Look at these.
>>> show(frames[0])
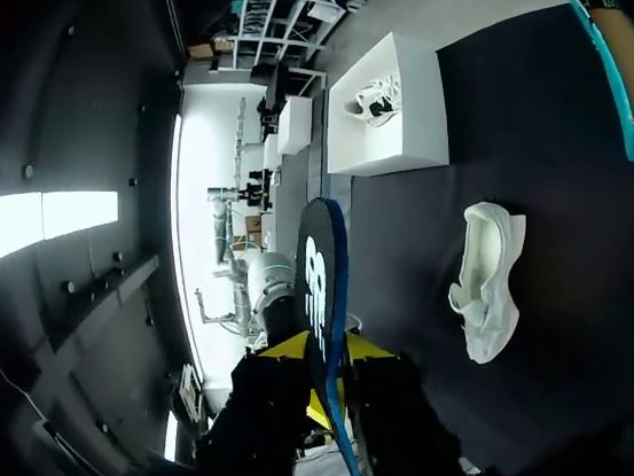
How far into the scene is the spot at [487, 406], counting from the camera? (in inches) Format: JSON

{"result_in": 12.4}

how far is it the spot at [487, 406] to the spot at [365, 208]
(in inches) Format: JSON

{"result_in": 28.0}

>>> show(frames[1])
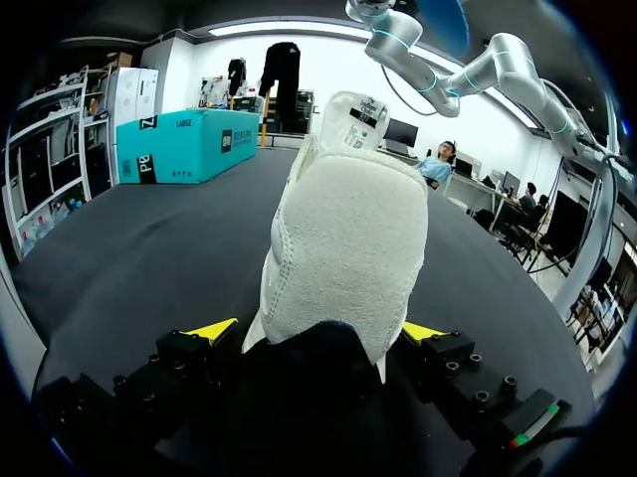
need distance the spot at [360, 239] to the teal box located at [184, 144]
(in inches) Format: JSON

{"result_in": 16.3}

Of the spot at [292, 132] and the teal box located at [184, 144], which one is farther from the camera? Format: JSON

{"result": "spot at [292, 132]"}

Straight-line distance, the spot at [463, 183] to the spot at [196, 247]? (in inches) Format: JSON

{"result_in": 154.2}

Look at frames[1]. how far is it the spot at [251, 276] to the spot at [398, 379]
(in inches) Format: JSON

{"result_in": 5.6}

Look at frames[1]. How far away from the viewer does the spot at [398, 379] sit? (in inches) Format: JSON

{"result_in": 4.0}

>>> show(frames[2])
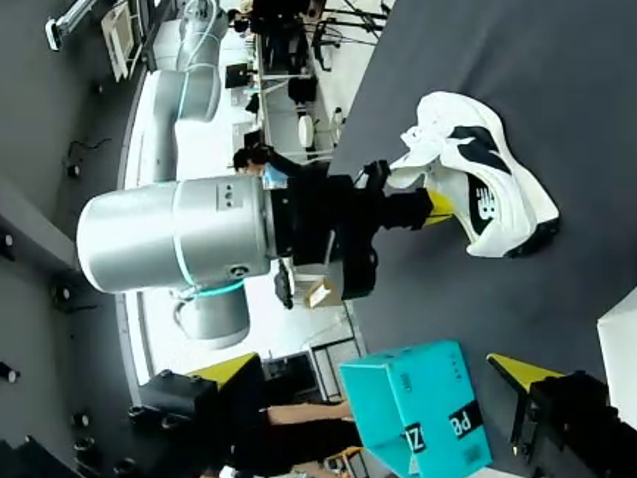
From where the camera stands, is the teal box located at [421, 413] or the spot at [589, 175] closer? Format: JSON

{"result": "spot at [589, 175]"}

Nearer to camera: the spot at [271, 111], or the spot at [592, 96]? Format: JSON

{"result": "spot at [592, 96]"}

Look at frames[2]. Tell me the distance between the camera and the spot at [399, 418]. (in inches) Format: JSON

{"result_in": 31.8}

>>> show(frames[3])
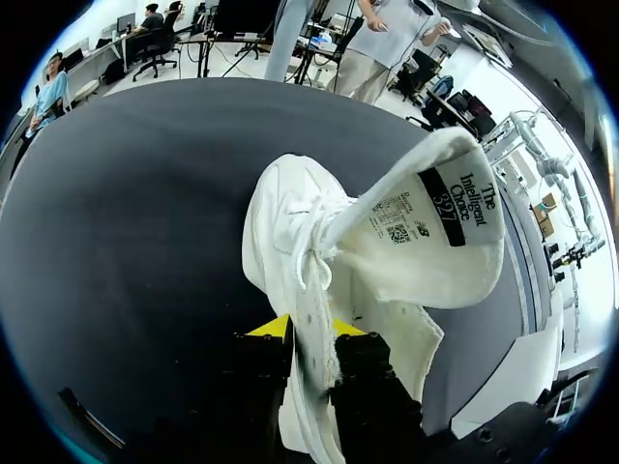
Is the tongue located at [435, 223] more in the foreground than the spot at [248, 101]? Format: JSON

{"result": true}

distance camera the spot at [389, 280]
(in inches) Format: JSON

{"result_in": 3.8}

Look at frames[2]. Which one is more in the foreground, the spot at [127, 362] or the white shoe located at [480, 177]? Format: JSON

{"result": "white shoe located at [480, 177]"}

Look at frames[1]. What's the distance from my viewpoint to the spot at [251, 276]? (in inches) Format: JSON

{"result_in": 7.0}

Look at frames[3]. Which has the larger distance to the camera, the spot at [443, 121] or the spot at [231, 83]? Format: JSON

{"result": "spot at [443, 121]"}

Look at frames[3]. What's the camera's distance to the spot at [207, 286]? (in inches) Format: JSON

{"result_in": 6.2}

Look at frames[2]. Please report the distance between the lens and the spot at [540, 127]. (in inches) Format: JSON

{"result_in": 11.2}

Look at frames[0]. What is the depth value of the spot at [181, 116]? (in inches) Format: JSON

{"result_in": 150.3}

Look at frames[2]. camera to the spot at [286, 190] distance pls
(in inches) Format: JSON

{"result_in": 11.0}

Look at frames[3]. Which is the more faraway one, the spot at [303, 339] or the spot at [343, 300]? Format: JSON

{"result": "spot at [343, 300]"}

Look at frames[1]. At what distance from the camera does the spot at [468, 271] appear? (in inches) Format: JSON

{"result_in": 9.2}

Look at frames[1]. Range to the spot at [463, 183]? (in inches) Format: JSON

{"result_in": 113.3}

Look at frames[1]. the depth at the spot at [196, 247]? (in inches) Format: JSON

{"result_in": 7.8}

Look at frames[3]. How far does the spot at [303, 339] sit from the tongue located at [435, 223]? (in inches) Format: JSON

{"result_in": 3.1}

